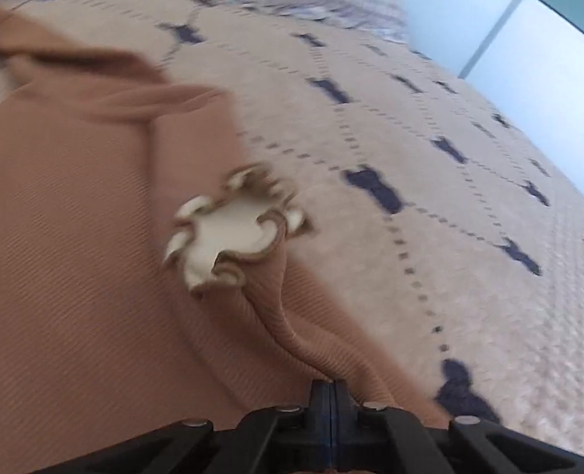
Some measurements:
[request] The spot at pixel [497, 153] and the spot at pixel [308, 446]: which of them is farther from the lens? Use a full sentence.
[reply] In terms of distance to the camera, between the spot at pixel [497, 153] and the spot at pixel [308, 446] the larger belongs to the spot at pixel [497, 153].
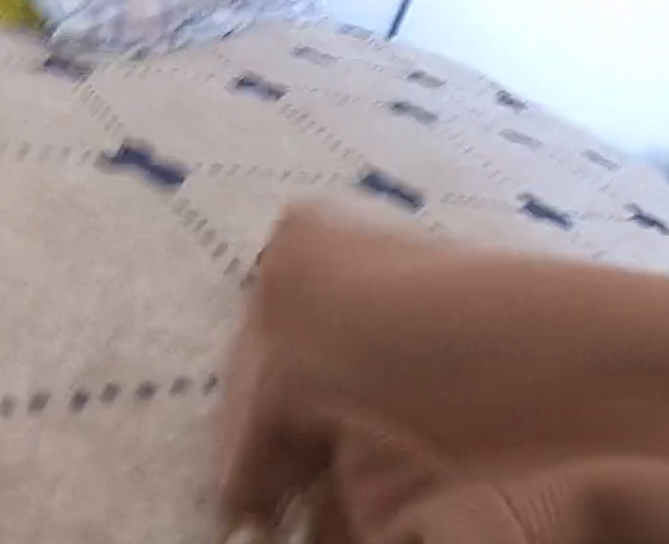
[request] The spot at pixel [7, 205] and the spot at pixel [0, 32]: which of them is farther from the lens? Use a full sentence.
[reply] In terms of distance to the camera, between the spot at pixel [7, 205] and the spot at pixel [0, 32] the larger belongs to the spot at pixel [0, 32].
